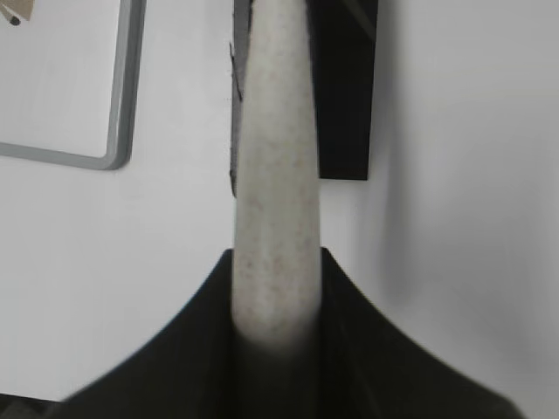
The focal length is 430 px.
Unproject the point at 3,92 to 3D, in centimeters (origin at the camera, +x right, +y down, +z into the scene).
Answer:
(-17.6, -6.4, 27.4)

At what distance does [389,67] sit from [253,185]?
18.0 centimetres

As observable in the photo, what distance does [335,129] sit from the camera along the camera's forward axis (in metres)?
0.243

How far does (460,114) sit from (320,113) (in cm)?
7.7

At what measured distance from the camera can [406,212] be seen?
24.8 centimetres

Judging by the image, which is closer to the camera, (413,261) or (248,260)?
(248,260)

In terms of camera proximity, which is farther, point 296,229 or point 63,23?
point 63,23

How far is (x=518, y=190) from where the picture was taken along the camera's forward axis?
0.238 metres

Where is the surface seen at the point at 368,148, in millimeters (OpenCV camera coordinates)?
(49, -25, 244)

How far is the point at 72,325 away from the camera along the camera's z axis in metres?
0.286

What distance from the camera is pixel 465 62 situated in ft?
0.772

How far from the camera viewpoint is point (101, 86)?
26.4 cm

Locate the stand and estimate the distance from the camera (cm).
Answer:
[345, 87], 24.0 cm

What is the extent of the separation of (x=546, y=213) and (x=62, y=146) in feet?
0.947

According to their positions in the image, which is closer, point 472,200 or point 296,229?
point 296,229

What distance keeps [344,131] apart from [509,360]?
163 millimetres

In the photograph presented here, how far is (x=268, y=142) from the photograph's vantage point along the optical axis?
8.8 cm

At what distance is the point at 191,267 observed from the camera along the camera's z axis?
0.270m
